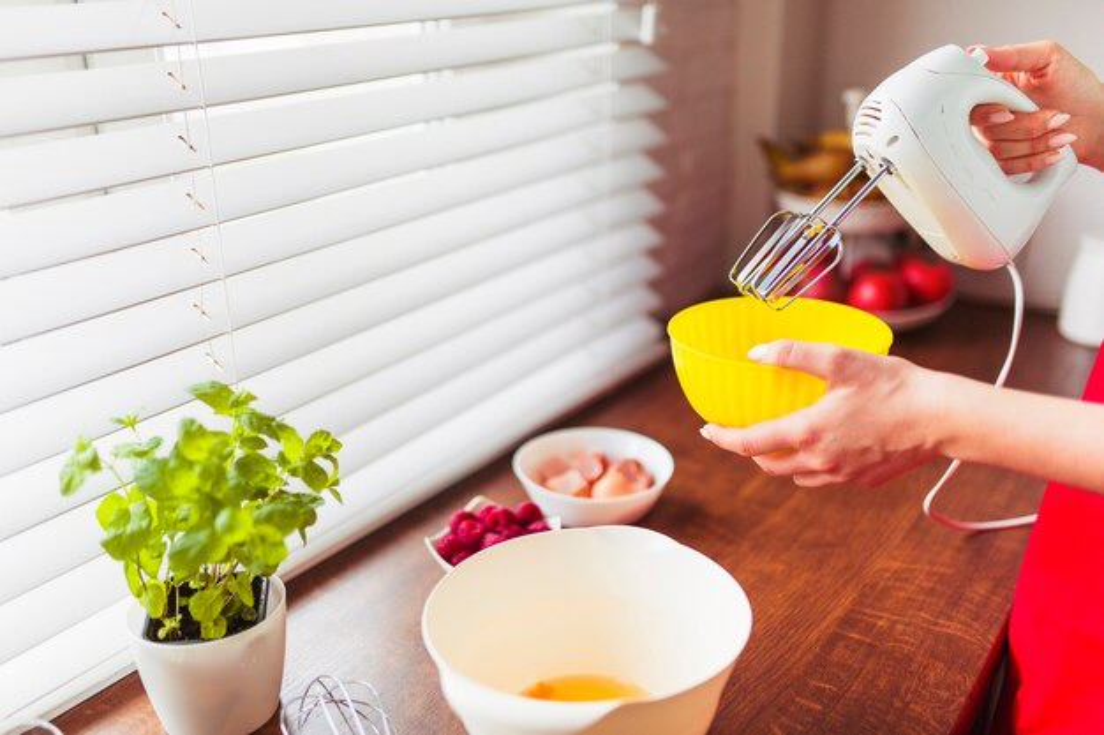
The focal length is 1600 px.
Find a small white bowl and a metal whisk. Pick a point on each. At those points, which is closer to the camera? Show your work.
Small white bowl: at (609, 448), depth ~ 140.6 cm
Metal whisk: at (796, 245), depth ~ 116.4 cm
Comparison: 116.4 < 140.6
Answer: metal whisk
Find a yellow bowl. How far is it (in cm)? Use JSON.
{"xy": [746, 379], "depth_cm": 107.1}
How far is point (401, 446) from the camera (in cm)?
138.9
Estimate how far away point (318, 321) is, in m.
1.27
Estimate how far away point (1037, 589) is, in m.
1.19
